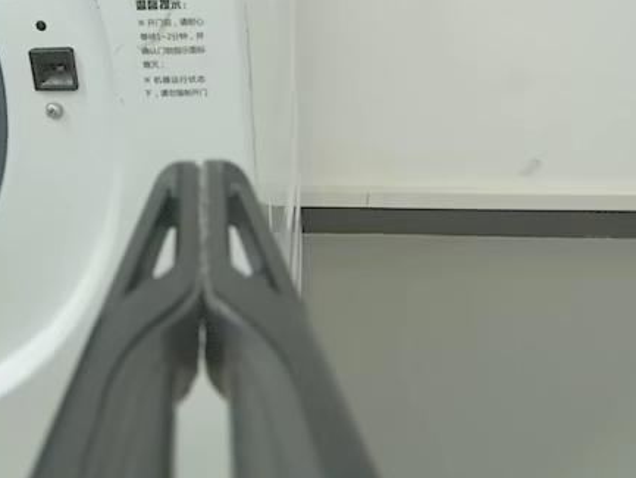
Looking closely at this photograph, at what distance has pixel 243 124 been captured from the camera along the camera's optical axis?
13.00 inches

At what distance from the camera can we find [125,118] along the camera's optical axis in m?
0.33

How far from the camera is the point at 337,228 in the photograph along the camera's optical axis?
1.08 metres

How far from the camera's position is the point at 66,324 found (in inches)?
16.08

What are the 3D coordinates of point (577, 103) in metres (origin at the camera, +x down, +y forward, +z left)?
(-0.172, 0.954, -0.319)

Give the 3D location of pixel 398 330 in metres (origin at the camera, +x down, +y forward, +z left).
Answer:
(0.106, 0.915, -0.091)

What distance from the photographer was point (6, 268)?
40.7 cm

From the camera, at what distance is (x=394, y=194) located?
3.385 feet

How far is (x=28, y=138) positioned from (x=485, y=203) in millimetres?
762

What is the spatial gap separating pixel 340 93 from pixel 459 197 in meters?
0.22

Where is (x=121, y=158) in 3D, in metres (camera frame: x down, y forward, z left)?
(-0.039, 0.342, 0.095)

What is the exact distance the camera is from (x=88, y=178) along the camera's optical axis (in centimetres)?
36.7

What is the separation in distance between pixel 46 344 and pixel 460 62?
67.6 centimetres

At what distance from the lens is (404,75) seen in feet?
3.10

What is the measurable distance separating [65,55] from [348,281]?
698mm

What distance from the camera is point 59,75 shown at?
0.34 metres
